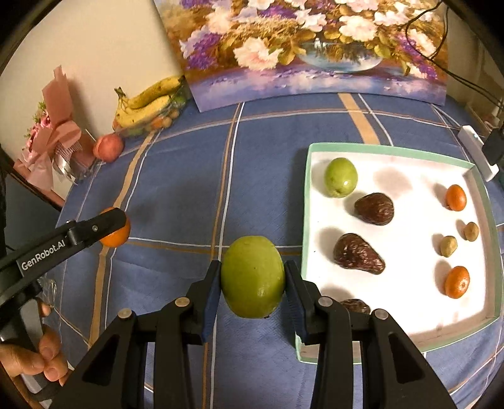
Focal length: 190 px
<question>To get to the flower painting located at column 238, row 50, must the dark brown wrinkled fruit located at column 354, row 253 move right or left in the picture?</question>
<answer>left</answer>
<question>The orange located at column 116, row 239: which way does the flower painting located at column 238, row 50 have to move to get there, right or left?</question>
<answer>left</answer>
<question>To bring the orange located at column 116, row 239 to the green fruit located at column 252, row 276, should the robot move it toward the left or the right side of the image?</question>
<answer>right</answer>
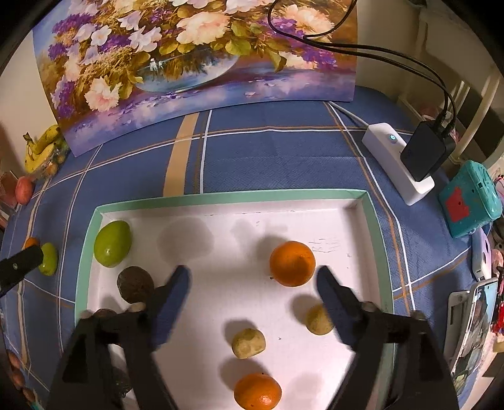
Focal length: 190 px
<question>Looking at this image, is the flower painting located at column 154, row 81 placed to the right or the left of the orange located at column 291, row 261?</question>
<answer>left</answer>
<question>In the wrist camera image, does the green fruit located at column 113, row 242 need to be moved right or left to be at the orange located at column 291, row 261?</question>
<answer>right</answer>
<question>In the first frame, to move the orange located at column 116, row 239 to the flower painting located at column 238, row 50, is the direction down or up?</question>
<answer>up</answer>
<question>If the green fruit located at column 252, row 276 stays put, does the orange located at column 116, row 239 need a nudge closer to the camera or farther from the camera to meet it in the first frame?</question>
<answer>closer</answer>
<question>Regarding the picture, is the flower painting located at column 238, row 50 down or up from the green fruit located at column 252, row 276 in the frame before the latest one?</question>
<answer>up</answer>
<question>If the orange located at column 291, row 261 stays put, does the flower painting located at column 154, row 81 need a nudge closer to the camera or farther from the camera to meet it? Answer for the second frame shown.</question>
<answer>closer</answer>
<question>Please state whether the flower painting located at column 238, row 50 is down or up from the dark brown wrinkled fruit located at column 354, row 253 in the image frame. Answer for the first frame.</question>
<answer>up</answer>
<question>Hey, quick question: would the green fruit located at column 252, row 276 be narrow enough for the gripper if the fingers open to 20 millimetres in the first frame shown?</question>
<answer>No.</answer>
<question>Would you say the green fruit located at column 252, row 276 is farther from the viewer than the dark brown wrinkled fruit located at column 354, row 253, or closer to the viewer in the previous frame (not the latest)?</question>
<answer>closer</answer>
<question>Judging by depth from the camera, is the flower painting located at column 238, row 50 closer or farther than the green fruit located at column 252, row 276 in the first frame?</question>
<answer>farther</answer>
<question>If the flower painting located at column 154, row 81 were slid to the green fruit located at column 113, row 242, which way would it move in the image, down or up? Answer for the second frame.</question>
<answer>down</answer>
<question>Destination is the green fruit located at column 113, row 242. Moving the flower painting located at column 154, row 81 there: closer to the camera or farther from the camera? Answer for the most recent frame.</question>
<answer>closer</answer>
